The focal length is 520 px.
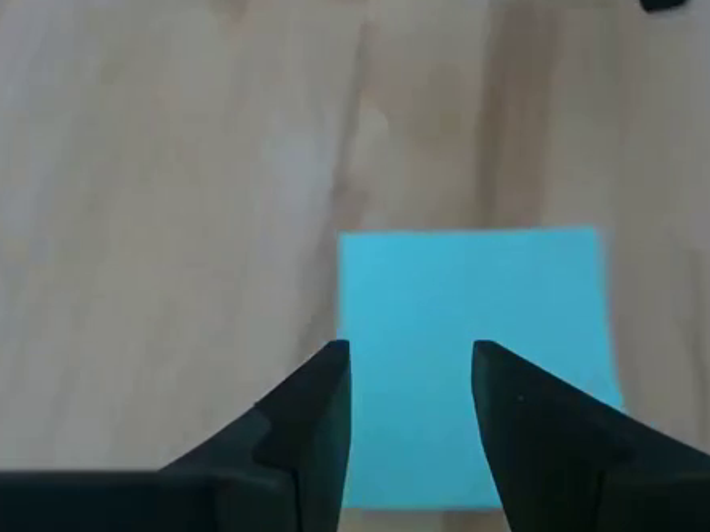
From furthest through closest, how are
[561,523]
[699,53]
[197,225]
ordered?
[699,53] > [197,225] > [561,523]

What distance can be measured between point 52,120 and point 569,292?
186mm

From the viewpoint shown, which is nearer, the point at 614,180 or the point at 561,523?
the point at 561,523

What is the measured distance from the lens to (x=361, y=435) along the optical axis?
0.133m

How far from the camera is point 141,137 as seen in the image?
0.610 ft

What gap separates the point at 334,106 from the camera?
19.0 centimetres

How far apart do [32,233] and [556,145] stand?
18.1 centimetres

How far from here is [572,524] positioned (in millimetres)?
64

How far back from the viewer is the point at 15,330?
0.523ft

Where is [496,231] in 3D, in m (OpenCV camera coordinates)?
(0.043, -0.010, 0.155)

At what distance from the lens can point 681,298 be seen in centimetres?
16.0

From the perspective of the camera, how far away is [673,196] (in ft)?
0.569

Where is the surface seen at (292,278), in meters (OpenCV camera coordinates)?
(-0.020, 0.004, 0.165)

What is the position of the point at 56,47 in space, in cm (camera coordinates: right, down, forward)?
(-11.5, -8.4, 20.2)

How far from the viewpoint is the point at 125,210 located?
17.5 cm

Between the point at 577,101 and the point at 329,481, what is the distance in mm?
167

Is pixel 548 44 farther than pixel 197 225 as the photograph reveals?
Yes

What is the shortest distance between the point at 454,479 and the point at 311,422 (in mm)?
73

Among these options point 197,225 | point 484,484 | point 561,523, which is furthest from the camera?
point 197,225

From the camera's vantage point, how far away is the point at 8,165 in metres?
0.182

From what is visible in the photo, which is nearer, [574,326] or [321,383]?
[321,383]

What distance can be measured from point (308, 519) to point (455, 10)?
20.0 cm
